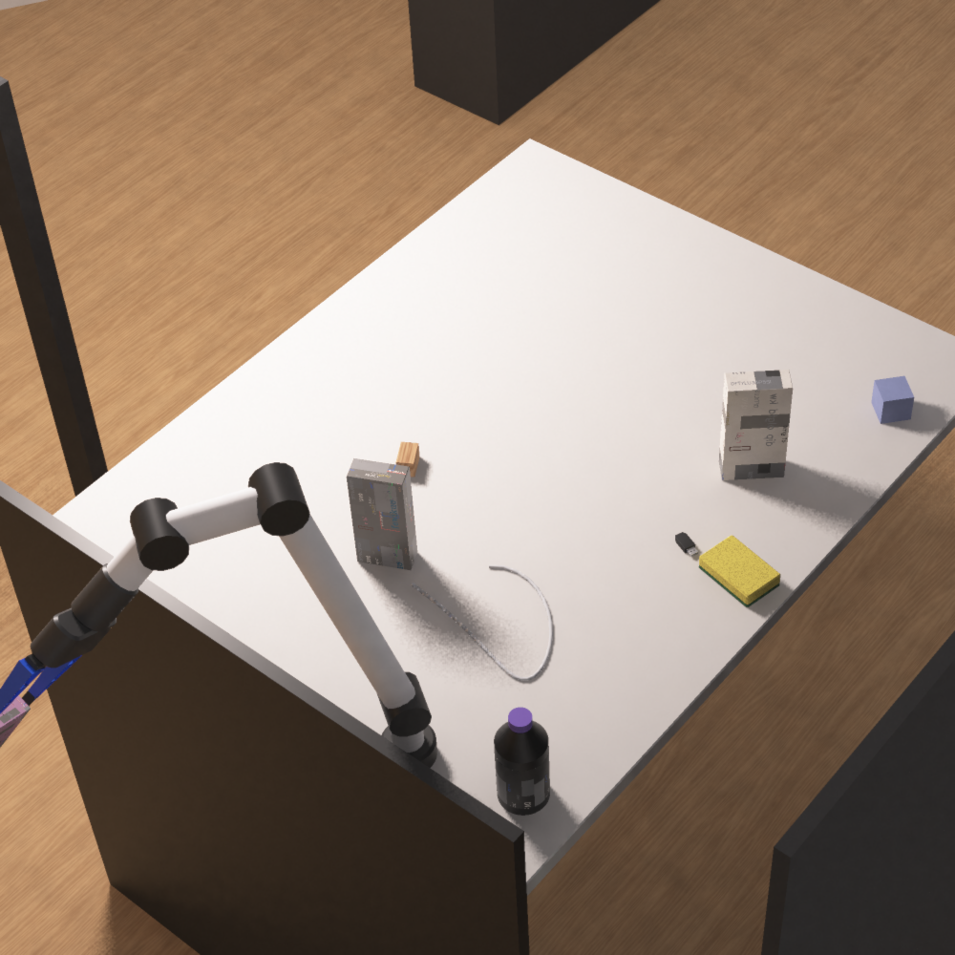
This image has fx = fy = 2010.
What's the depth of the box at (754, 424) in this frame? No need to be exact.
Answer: 2.9 m.
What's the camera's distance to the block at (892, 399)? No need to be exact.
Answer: 3.0 m.
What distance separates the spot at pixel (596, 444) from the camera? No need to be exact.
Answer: 3.0 m.
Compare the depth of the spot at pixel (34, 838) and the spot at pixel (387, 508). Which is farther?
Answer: The spot at pixel (34, 838).
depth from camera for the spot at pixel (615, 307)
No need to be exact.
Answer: 3.2 m.
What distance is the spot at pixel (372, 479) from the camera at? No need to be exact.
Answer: 2.7 m.
